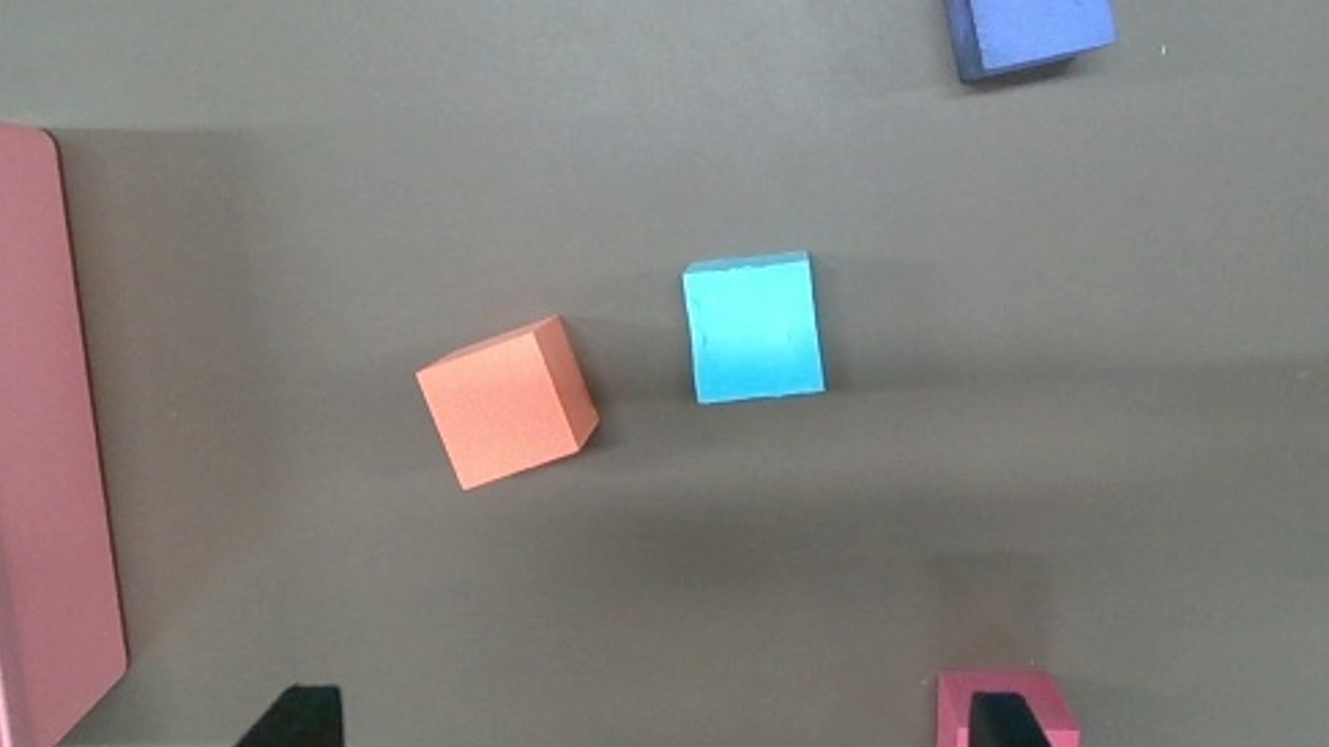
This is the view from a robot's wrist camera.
1. Width across the grainy sky-blue foam cube near (753,305), please. I need it in mm. Return JSON.
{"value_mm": 58}
2. how far is it the orange cube near (509,400) to the grainy sky-blue foam cube near (753,305)
I need it in mm. Return JSON.
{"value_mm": 120}
3. How wide do my fingers need to spread to hold the orange cube near (509,400) (mm)? Return JSON.
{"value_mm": 72}
4. What is the distance between the camera and the grainy sky-blue foam cube near (753,305) (mm)? Return JSON.
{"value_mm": 479}
5. Give me the range from the camera to the orange cube near (509,400). I need it in mm. Return JSON.
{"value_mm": 487}
